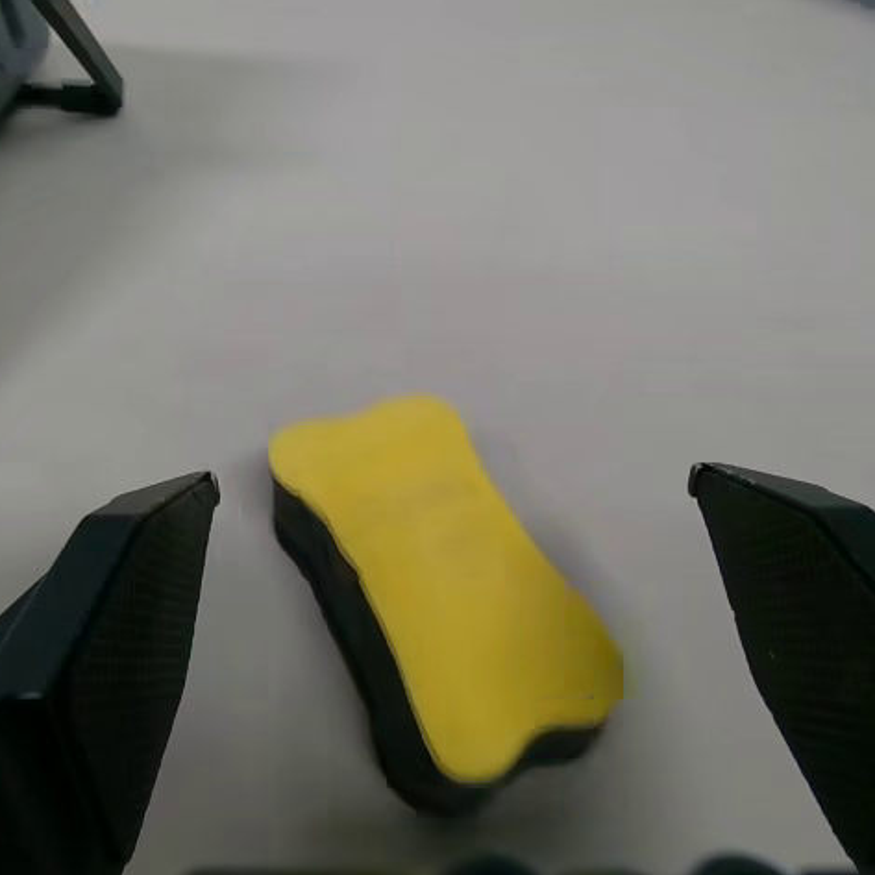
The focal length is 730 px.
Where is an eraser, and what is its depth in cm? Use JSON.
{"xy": [444, 591], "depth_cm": 11.0}
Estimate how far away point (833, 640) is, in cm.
7.1
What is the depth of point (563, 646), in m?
0.106
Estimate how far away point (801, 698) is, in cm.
7.7
